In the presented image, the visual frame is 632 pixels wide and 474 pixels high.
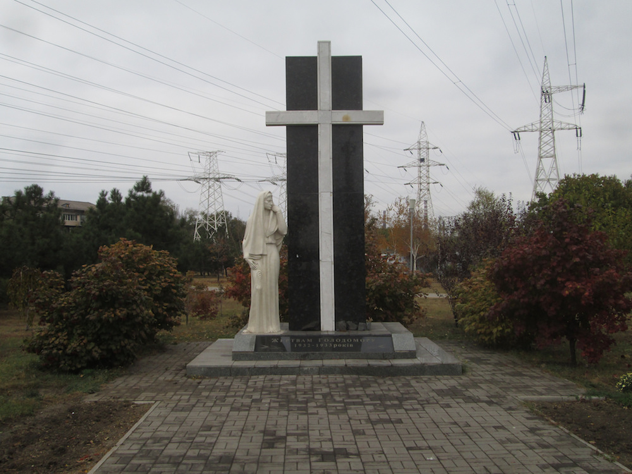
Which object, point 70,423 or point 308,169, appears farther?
point 308,169

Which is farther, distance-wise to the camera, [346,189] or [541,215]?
[541,215]

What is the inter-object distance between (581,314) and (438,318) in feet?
24.0

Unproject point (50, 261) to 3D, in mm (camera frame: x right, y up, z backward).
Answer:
(-9208, -865, -17062)

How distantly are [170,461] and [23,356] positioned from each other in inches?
252

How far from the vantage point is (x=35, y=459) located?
15.0 ft

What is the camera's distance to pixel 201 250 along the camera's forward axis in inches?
818

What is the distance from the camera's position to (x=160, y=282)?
9797mm

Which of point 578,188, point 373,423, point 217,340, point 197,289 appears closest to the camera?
point 373,423

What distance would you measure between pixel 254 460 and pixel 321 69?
6308 mm

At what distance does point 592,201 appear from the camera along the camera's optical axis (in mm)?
23109

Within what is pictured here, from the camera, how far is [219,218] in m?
45.8

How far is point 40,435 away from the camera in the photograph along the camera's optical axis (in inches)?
203

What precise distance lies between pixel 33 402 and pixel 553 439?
6.11 meters

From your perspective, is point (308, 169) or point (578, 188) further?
point (578, 188)

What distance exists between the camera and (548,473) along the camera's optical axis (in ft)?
13.7

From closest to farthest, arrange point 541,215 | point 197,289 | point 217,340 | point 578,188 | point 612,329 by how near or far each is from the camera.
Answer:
point 612,329 < point 217,340 < point 541,215 < point 197,289 < point 578,188

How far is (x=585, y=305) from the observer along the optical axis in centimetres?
758

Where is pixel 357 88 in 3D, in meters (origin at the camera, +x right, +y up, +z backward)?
(0.71, 2.55, -8.48)

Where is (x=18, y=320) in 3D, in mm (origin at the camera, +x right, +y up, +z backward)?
(-10013, -2793, -16547)

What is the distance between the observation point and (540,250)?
790 cm

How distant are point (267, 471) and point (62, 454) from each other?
205 cm

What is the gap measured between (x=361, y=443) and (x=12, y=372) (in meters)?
6.07
